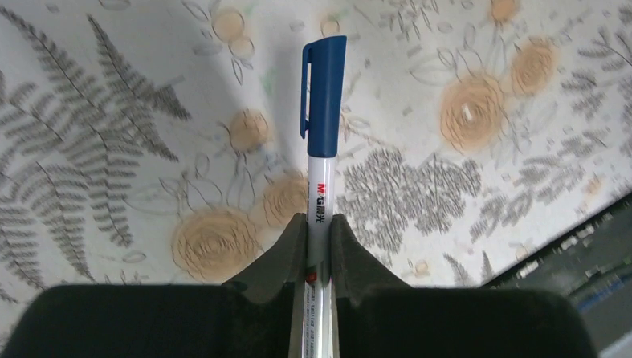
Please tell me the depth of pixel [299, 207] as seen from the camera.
Approximately 171 millimeters
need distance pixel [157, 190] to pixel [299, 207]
Approximately 65 millimeters
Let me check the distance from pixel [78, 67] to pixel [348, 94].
Approximately 110 millimeters
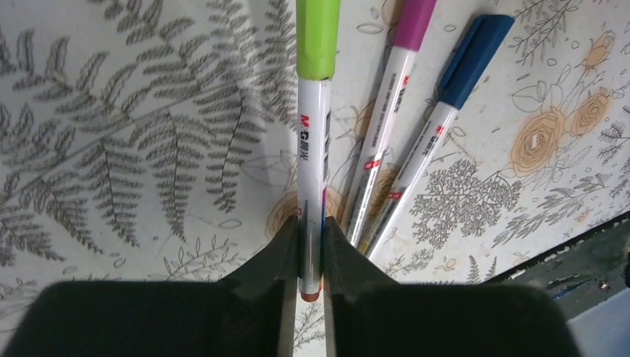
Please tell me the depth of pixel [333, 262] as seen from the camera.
Approximately 91 millimeters
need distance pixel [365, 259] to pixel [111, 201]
Approximately 94 millimeters
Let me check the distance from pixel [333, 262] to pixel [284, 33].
Approximately 80 millimeters
